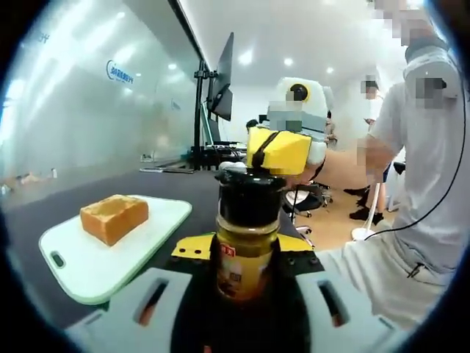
If the image is rotated 180 degrees, which side of the toast block at [110, 218] does the black lid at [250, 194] end up on: right or left?
Answer: left
If objects are stored in an array ordered by image column, with index 0 at the left, which gets the last index: the toast block at [110, 218] or the black lid?
Answer: the black lid
After a quarter turn to the left, which edge would the stand at [363, 233] be closer to, the bottom or top?
Answer: top
